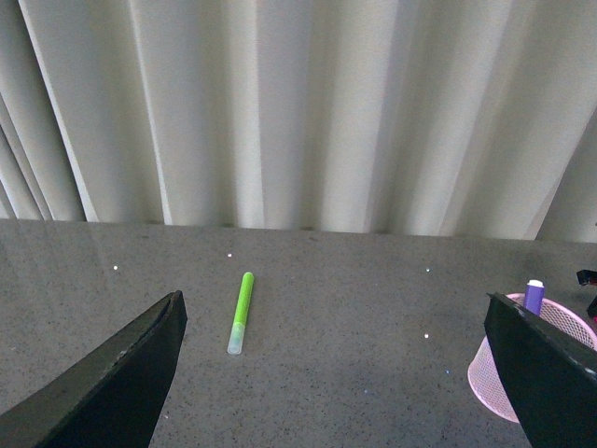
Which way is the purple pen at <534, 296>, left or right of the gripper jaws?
Right.

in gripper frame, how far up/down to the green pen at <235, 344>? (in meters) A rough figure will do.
0.26 meters down.

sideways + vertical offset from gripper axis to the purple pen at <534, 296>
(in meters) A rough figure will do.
0.23 meters right / 0.17 meters down.

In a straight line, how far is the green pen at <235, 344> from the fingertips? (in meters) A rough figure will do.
0.36 meters.

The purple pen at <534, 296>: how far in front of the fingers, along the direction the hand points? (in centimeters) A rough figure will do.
21 centimeters.

